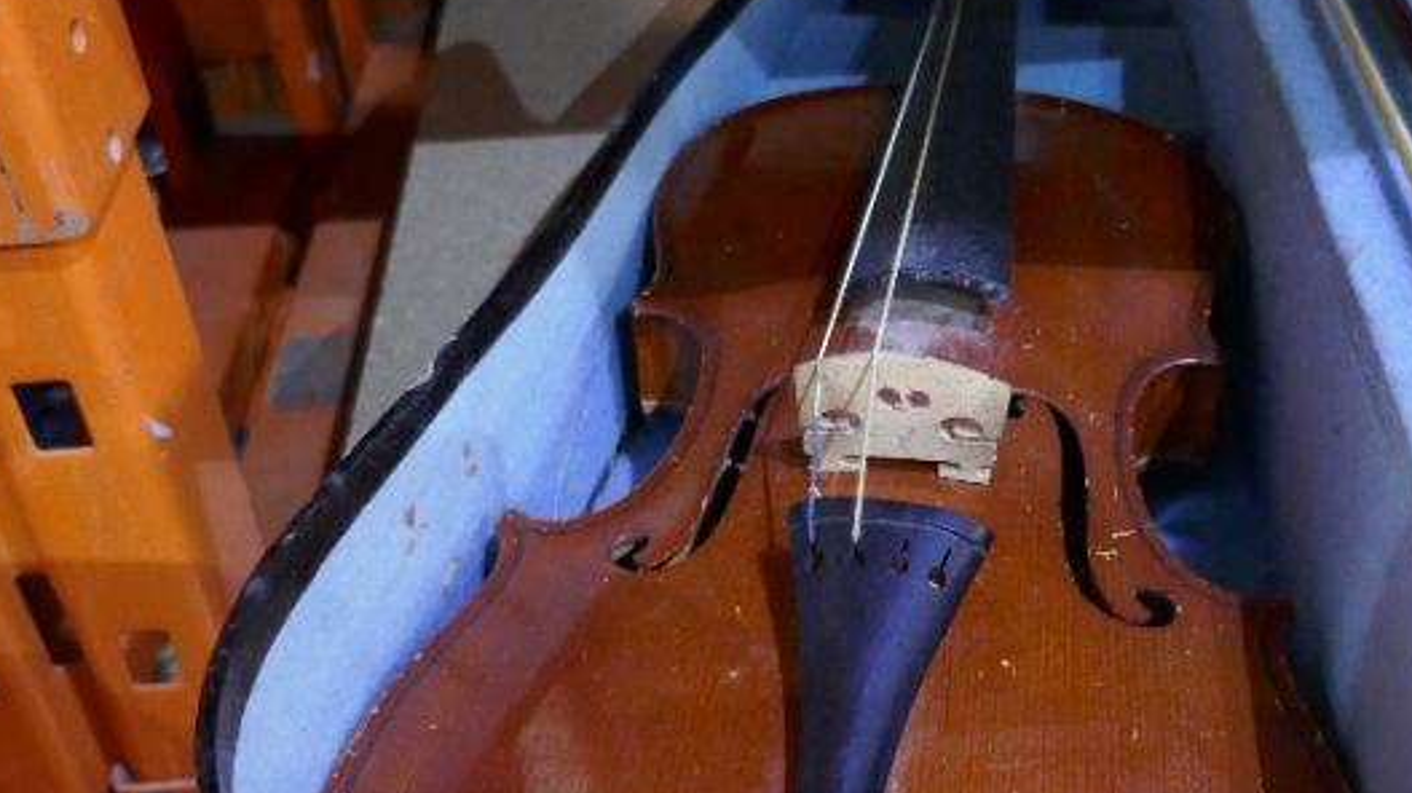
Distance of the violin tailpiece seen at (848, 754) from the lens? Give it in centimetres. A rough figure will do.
39 cm.
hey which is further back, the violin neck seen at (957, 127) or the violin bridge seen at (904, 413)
The violin neck.
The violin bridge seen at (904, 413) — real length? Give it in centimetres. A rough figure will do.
5 cm.
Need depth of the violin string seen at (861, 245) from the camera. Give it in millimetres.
535 mm.
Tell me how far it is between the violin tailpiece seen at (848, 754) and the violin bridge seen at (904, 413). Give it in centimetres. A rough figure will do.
11 cm.
